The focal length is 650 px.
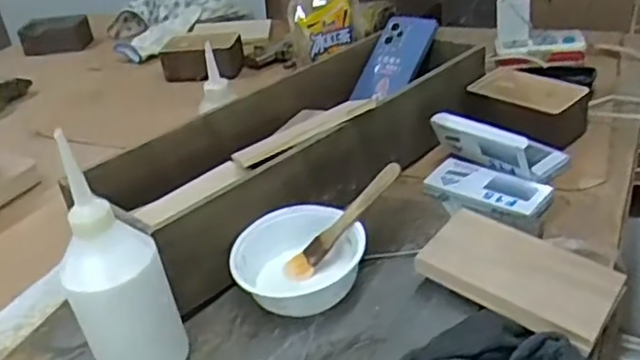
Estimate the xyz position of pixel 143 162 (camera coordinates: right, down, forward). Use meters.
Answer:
(-0.185, -0.018, 0.684)

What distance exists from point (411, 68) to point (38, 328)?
20.90 inches

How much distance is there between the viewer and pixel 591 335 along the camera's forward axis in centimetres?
48.0

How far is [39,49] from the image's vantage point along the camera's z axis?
1.255 meters

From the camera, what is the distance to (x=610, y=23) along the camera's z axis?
50.68 inches

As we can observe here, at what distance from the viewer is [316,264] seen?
582 millimetres

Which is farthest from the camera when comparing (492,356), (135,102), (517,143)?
(135,102)

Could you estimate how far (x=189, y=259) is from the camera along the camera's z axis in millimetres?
564

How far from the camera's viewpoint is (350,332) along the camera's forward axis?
0.532m

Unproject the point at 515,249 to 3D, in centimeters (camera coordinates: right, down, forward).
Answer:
(16.7, 5.9, 55.7)

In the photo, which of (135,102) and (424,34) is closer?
(424,34)

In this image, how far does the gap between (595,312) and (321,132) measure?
0.298m

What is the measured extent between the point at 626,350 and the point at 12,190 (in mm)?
835

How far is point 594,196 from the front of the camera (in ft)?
2.201

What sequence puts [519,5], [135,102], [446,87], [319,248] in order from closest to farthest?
[319,248], [446,87], [519,5], [135,102]

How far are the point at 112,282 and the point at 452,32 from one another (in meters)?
0.812

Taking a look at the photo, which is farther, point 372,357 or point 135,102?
point 135,102

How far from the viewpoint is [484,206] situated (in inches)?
26.18

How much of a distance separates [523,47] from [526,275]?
1.635 ft

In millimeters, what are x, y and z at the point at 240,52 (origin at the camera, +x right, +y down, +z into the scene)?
(-132, -210, 1080)

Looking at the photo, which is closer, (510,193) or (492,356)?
(492,356)

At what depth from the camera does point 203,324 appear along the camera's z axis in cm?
56.9

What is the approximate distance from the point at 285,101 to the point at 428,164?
18.7 cm
